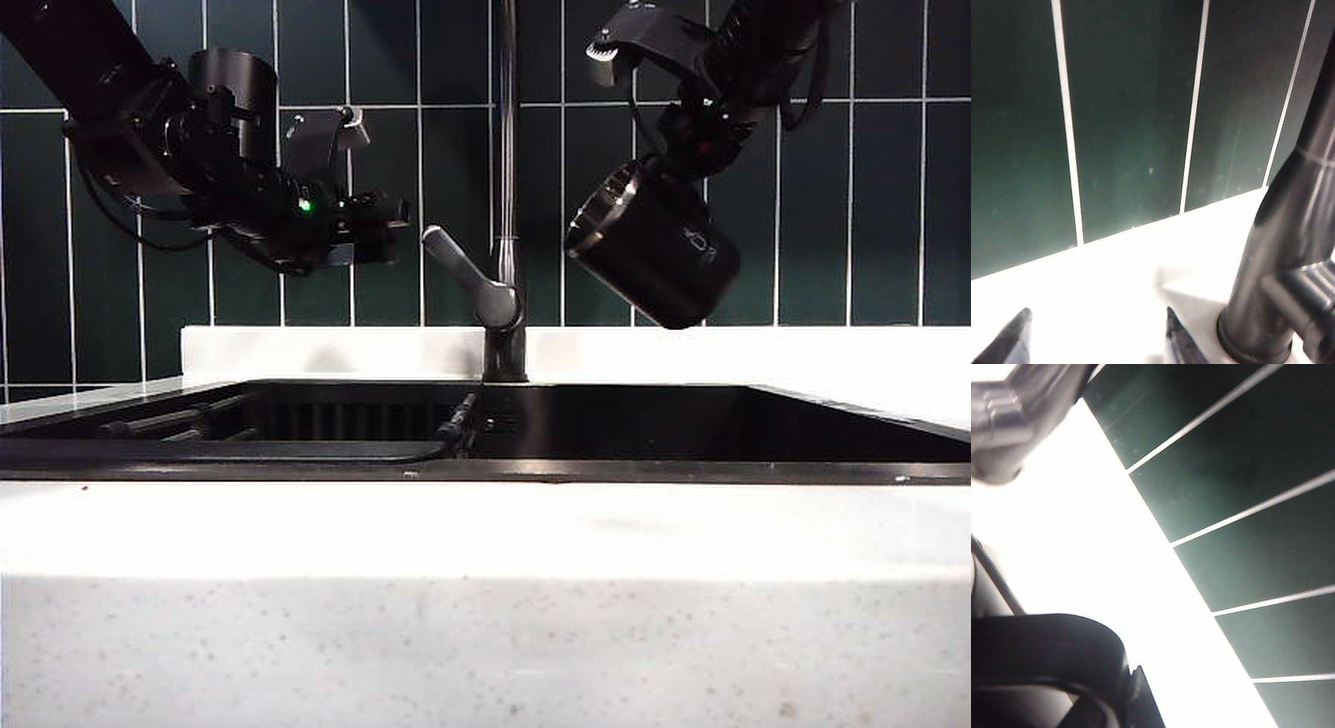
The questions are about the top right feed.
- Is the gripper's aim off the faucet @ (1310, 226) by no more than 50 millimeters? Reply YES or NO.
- NO
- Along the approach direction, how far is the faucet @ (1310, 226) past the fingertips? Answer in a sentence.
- Along where the gripper points, the separation between its tips and the faucet @ (1310, 226) is 70 millimeters.
